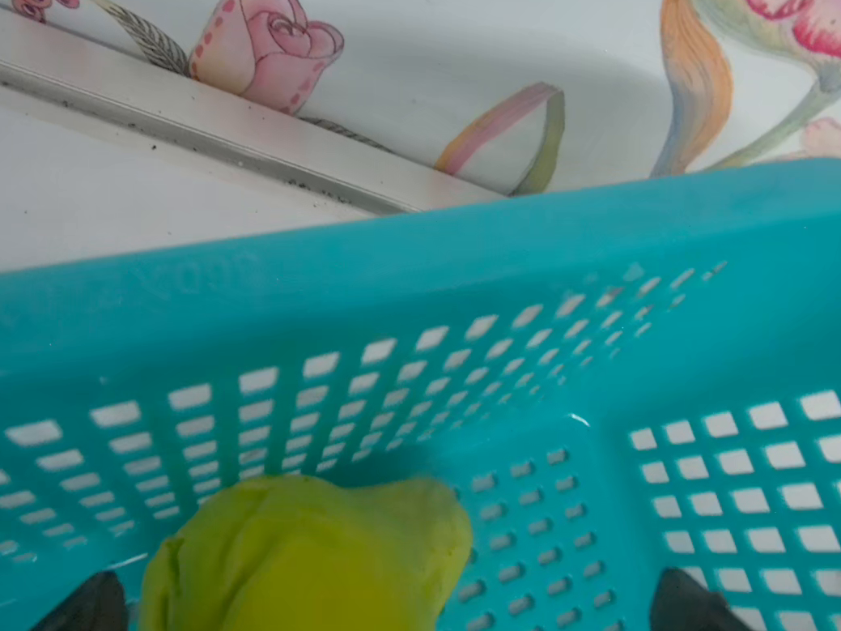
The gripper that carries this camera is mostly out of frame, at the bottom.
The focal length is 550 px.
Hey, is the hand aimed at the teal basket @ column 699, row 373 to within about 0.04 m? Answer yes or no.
no
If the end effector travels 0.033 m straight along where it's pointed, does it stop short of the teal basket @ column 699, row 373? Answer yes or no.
yes
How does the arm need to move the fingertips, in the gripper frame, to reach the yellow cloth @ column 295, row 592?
left by 0.017 m / up by 0.000 m / forward by 0.002 m
